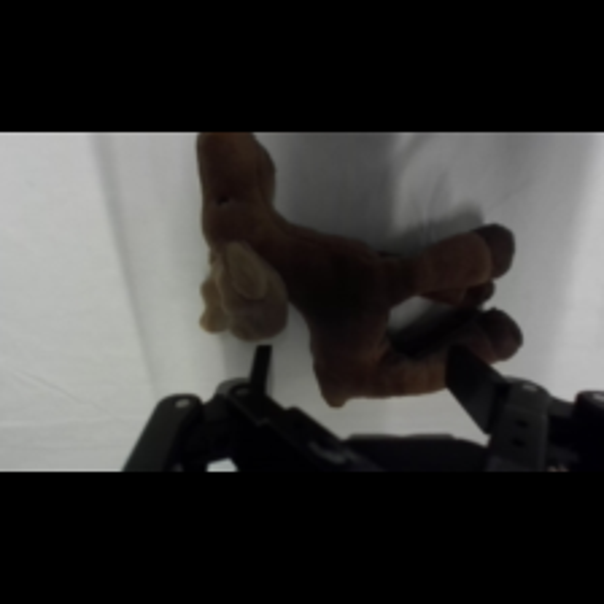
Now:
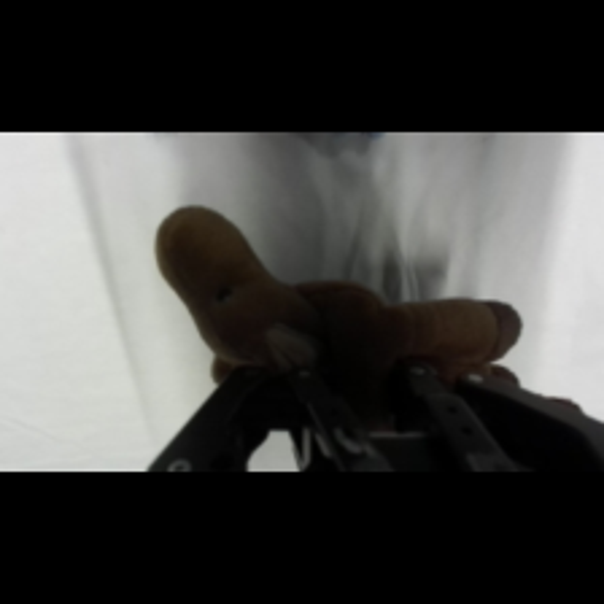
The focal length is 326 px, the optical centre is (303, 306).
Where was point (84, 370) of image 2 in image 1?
[104, 329]
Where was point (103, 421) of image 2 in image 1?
[121, 381]
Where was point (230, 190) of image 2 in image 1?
hidden
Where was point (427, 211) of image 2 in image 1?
[454, 177]
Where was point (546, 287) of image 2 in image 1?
[573, 261]
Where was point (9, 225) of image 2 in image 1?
[35, 178]
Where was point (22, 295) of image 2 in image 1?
[46, 250]
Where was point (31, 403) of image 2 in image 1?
[52, 359]
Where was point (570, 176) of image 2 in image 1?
out of view
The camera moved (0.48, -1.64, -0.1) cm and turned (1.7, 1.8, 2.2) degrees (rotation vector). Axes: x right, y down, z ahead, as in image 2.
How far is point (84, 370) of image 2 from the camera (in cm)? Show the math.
Same point in image 1: (104, 329)
Lens distortion: small
With the camera's turn undone = (104, 329) rotated by (-1.7, -1.8, -2.2) degrees = (90, 347)
Parallax in y = 347 - 370 = -23 px
Pixels from centre = 347 - 306 = 41 px
Depth = (focal length × move down - pixels from centre × move ahead) / parallax = (326 × (-1.64) - 41 × (-0.1)) / (-23) = (-534.64 - (-4.1)) / (-23) = -530.54 / (-23) = 23.1 cm
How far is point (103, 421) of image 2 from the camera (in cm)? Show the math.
Same point in image 1: (121, 381)
Lens distortion: small
With the camera's turn undone = (121, 381) rotated by (-1.7, -1.8, -2.2) degrees = (109, 400)
Parallax in y = 400 - 421 = -21 px
Pixels from centre = 400 - 306 = 94 px
Depth = (focal length × move down - pixels from centre × move ahead) / parallax = (326 × (-1.64) - 94 × (-0.1)) / (-21) = (-534.64 - (-9.4)) / (-21) = -525.24 / (-21) = 25.0 cm
